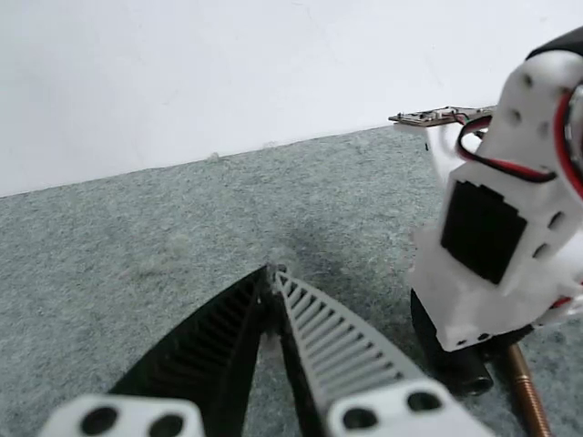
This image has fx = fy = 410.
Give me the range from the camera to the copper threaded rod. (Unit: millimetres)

196 mm

